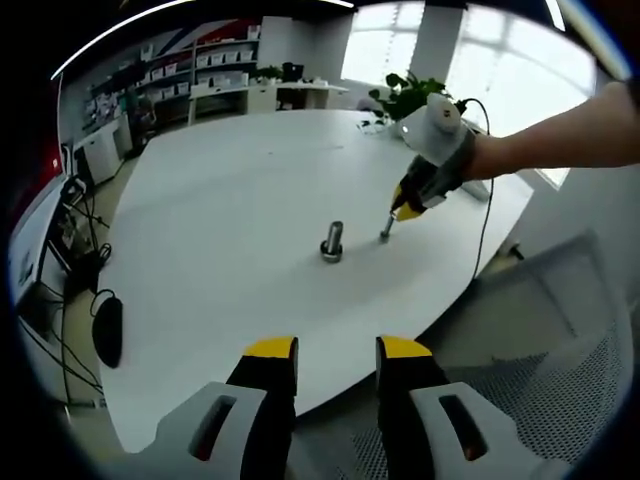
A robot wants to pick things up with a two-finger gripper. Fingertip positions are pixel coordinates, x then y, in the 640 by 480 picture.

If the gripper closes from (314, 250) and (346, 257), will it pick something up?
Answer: No

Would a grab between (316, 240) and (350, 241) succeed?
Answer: Yes

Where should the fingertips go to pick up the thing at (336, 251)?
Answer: [[316, 237], [350, 242]]

